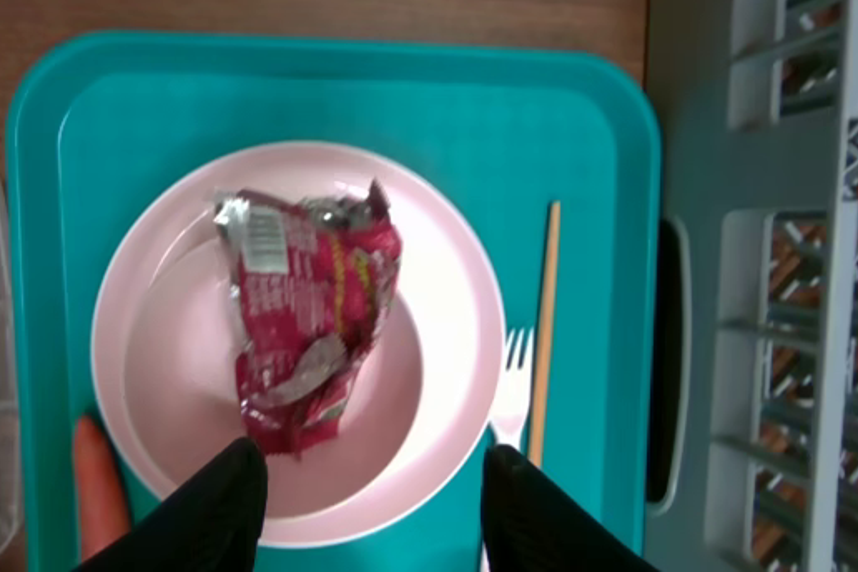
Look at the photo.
If a cloth is pulled across the picture starting from the right edge, which gets covered first: the red wrapper or the carrot?
the red wrapper

Hooking the carrot and towing it leftward across the picture would take it which way, toward the centre or away from the centre?
away from the centre

After applying np.flipud to the image, which would appear lower, the carrot or the red wrapper?
the red wrapper

